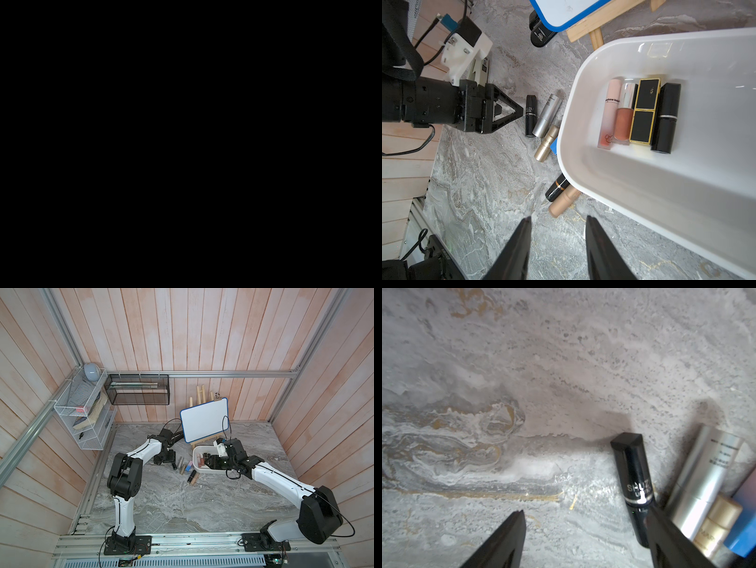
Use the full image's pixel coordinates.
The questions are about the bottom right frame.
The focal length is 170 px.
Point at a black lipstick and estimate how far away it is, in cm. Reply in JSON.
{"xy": [634, 475], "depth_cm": 10.1}
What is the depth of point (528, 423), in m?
0.11
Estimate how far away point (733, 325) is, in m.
0.10
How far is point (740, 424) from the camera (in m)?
0.12
